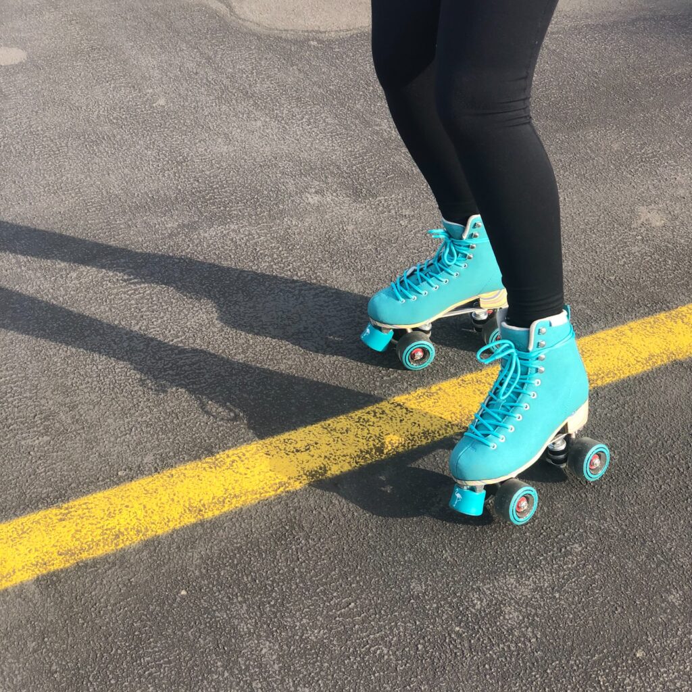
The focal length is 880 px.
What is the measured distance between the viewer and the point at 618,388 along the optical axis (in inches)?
108

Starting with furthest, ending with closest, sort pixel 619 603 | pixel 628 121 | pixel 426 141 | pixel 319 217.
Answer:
pixel 628 121, pixel 319 217, pixel 426 141, pixel 619 603

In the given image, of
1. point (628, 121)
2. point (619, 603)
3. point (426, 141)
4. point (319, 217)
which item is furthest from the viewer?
point (628, 121)

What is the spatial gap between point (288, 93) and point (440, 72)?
2699 millimetres

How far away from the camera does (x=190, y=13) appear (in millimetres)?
5434

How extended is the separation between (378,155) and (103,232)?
4.31ft

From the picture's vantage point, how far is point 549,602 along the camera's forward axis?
2.05 m

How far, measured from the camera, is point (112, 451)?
2.52m

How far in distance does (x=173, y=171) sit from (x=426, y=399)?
1.89 metres

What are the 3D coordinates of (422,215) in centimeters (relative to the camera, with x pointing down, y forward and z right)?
(-54, 363, 31)

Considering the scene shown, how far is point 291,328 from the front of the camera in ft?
9.90

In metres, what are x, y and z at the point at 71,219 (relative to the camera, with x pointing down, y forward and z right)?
(-0.52, 3.63, -1.14)

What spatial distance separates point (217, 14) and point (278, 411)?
3.59 meters

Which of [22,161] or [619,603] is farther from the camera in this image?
[22,161]

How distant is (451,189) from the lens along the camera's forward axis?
2.62 meters

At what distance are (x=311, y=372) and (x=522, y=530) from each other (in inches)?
35.1

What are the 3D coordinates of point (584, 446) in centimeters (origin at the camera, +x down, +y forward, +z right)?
(27, 232, 63)

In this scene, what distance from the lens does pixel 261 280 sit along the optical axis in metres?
3.26

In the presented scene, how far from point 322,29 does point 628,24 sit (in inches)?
74.0

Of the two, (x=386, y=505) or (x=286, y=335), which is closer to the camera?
(x=386, y=505)

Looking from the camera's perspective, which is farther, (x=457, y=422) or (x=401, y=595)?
(x=457, y=422)

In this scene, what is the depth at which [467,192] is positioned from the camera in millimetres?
2633

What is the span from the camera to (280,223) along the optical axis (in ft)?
11.8
